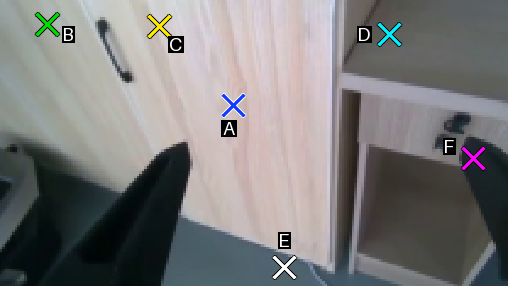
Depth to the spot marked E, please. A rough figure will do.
Its depth is about 1.02 m.
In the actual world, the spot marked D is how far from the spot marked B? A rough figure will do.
Somewhere around 0.60 m.
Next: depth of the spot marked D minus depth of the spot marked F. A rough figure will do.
Just about 0.45 m.
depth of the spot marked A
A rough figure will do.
0.65 m from the camera.
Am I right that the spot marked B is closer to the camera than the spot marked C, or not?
No.
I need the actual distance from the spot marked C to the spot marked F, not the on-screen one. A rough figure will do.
The distance is about 0.56 m.
